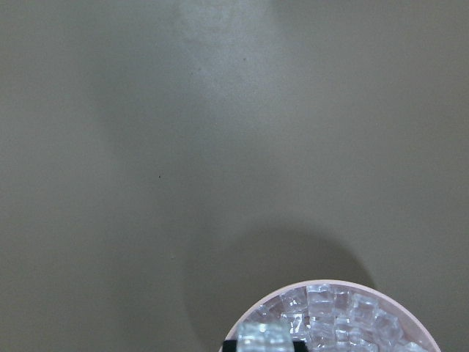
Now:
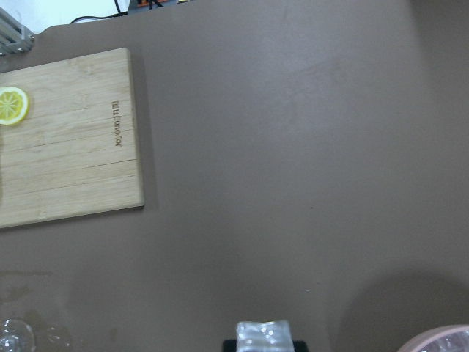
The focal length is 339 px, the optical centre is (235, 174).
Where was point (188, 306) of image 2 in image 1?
[36, 307]
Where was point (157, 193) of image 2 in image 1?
out of view
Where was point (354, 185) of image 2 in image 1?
[202, 147]
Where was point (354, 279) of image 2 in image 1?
[210, 249]
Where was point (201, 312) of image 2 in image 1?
[50, 311]
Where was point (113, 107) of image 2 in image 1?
out of view
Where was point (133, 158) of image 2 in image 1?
out of view
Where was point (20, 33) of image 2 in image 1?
out of view
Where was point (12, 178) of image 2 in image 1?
out of view
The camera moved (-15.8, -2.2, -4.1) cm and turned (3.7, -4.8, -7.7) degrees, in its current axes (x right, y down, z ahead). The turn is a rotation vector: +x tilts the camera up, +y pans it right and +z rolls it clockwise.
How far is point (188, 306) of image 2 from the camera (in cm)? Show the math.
Match in image 1: (36, 307)
Lens distortion: small
Without the rotation = (36, 307) rotated by (-3.7, 4.8, 7.7) degrees = (51, 300)
Shift in x = 51 - 188 = -137 px
Pixels from centre = 51 - 235 = -184 px
Depth = (focal length * move right - pixels from centre * move ahead) / shift = (339 * (-15.8) - (-184) * (-4.1)) / (-137) = (-5356.2 - 754.4) / (-137) = -6110.6 / (-137) = 44.6 cm
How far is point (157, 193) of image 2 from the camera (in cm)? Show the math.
Match in image 1: out of view, so can't triangulate
Estimated depth ~ 47.7 cm
